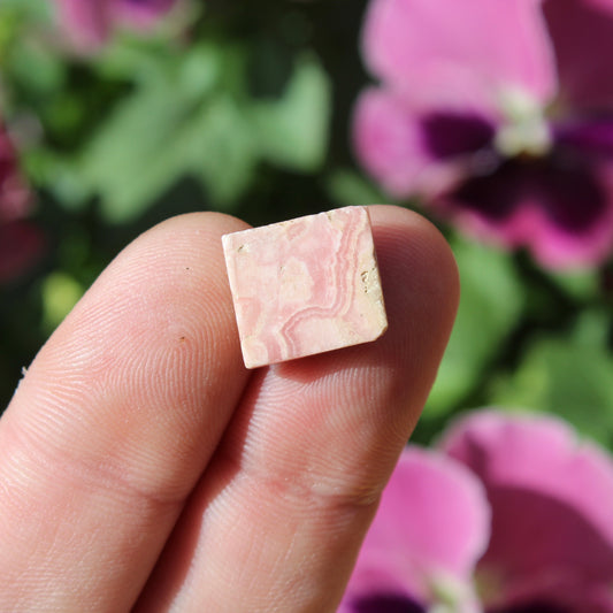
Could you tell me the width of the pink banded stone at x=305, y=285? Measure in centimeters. Approx. 1.5 centimeters
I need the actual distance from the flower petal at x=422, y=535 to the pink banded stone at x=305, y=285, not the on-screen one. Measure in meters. Approx. 0.042 meters
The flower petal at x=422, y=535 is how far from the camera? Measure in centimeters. Approx. 18.1 centimeters
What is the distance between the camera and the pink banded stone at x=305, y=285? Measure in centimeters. Approx. 15.7 centimeters
